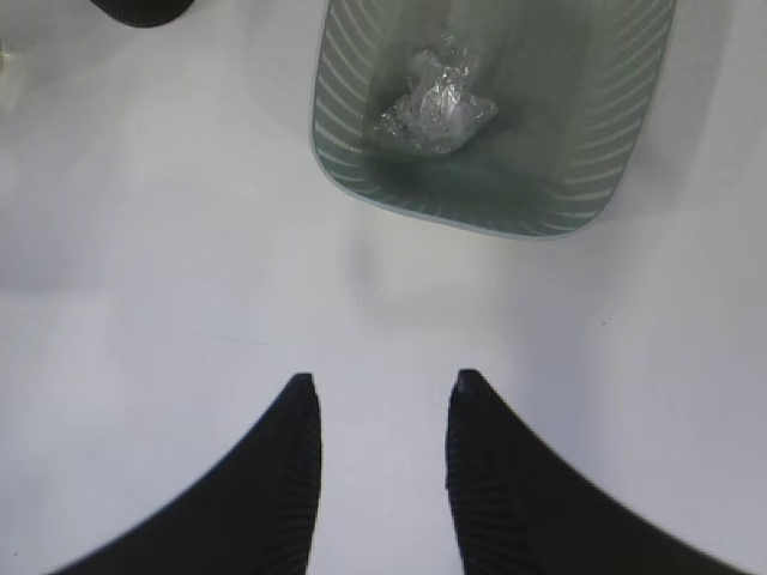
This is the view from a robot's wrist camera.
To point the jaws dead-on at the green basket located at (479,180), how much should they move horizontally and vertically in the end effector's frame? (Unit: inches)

Go 2.6 inches right and 1.1 inches down.

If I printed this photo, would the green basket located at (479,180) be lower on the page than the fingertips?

Nope.

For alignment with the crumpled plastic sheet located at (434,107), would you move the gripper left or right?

Hmm, right.

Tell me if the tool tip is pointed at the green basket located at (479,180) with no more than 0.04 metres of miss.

nope

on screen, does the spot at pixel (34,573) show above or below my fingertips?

In the picture, the spot at pixel (34,573) is below the fingertips.

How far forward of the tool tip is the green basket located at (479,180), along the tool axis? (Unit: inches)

I'd say 9.7 inches.

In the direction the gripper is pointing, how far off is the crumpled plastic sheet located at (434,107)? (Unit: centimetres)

Roughly 23.5 centimetres ahead of the tips.

